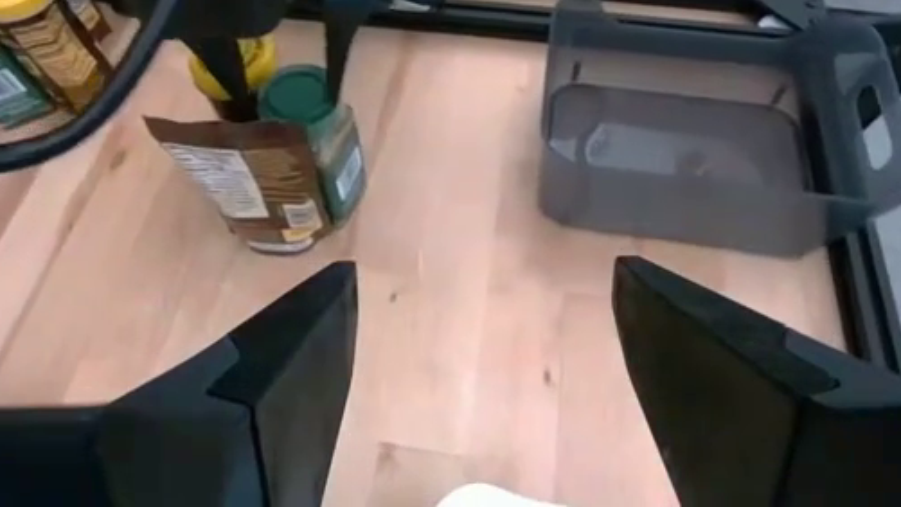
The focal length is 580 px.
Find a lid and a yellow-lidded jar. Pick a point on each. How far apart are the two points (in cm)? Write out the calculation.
Lid: pixel (0, 4), depth ≈ 35.1 cm
Yellow-lidded jar: pixel (33, 22), depth ≈ 36.5 cm
Difference across the image ≈ 1.3 cm
Depth difference = 36.5 - 35.1 = 1.4 cm
Distance = √(difference across the image² + depth difference²) = √(1.3² + 1.4²) = 1.9 cm
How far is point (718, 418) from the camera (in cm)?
7.1
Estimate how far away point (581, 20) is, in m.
0.380
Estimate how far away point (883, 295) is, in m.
0.331
